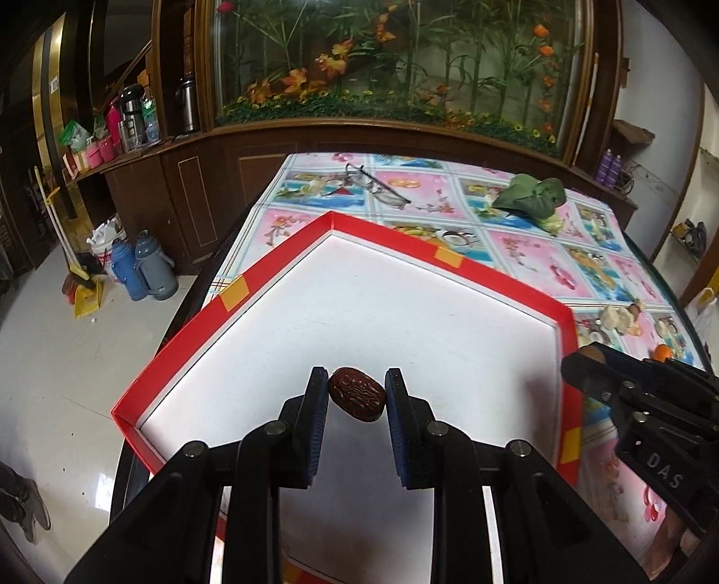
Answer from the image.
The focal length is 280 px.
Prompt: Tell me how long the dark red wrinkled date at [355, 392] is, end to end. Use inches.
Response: About 1.0 inches

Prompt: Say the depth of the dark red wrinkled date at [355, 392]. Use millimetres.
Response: About 106 millimetres

